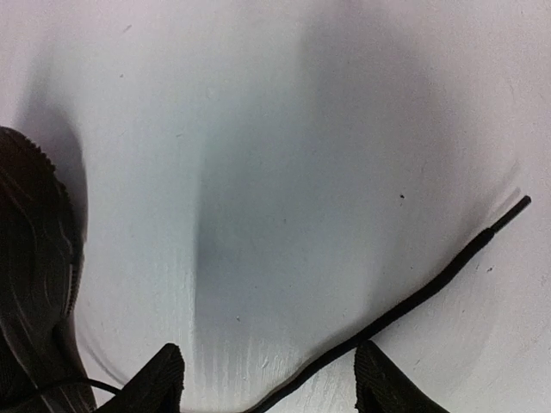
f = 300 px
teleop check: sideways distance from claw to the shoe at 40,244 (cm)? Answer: 10.0 cm to the left
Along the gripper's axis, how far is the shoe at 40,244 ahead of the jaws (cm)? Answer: about 2.1 cm
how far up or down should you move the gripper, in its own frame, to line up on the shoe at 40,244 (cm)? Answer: 2.9 cm up
